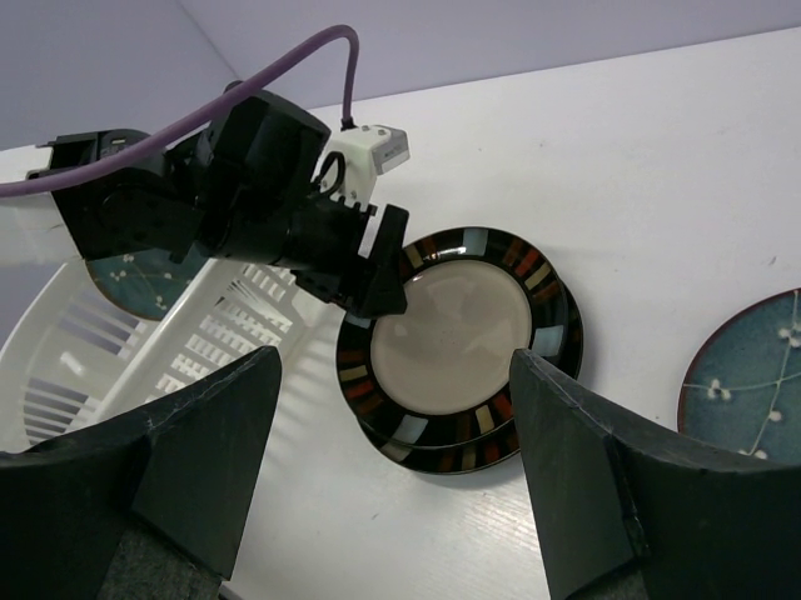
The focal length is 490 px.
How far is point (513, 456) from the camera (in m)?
0.393
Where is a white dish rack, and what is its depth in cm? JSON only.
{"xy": [81, 361], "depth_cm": 60.8}
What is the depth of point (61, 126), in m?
0.718
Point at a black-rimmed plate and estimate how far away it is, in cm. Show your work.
Location: (423, 371)
Edge pixels: (372, 434), (533, 246)
Size in pixels = sqrt((533 - 372)^2 + (434 - 246)^2) = 248 px
Actual size: about 22.1 cm
Depth = focal length * actual size / size in pixels = 490 * 22.1 / 248 = 43.7 cm
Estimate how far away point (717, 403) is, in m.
0.331
